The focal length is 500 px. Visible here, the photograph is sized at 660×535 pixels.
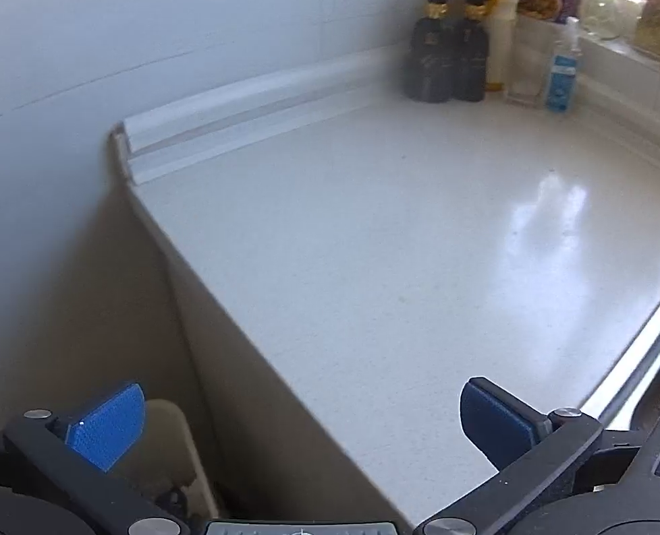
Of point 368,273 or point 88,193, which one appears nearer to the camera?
point 368,273

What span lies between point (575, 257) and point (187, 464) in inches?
19.66

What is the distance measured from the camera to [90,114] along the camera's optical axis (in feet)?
1.386

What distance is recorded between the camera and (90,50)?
387 millimetres

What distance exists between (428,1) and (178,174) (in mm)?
369

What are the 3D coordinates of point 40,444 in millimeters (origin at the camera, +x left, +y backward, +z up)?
(50, -72, -31)

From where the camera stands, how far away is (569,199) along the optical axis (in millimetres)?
473

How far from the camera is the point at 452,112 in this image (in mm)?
611

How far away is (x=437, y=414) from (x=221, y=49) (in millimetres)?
405

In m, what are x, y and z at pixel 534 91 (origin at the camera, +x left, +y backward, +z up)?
(-0.288, -0.628, 0.245)

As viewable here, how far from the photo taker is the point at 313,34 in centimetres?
53.3

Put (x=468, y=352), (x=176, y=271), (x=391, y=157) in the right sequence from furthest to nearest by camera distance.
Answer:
1. (x=391, y=157)
2. (x=176, y=271)
3. (x=468, y=352)

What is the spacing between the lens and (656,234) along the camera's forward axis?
1.434ft

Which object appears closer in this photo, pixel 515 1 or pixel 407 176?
pixel 407 176

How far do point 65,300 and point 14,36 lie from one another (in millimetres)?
295

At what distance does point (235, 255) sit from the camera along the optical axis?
15.72 inches

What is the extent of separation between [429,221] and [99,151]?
32.5cm

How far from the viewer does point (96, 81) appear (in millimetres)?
408

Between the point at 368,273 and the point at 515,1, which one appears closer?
the point at 368,273

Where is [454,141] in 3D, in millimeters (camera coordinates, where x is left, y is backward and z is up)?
(-144, -552, 144)

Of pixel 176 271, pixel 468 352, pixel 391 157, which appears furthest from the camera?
pixel 391 157

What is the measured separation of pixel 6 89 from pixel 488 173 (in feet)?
1.570

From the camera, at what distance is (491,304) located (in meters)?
0.365
